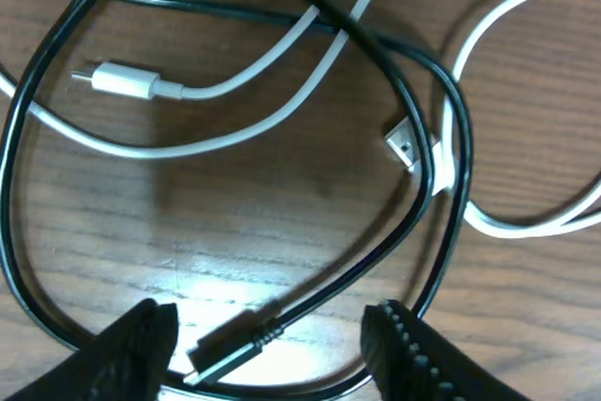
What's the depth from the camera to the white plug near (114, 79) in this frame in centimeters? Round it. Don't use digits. Eleven centimetres
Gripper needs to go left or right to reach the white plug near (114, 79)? Left
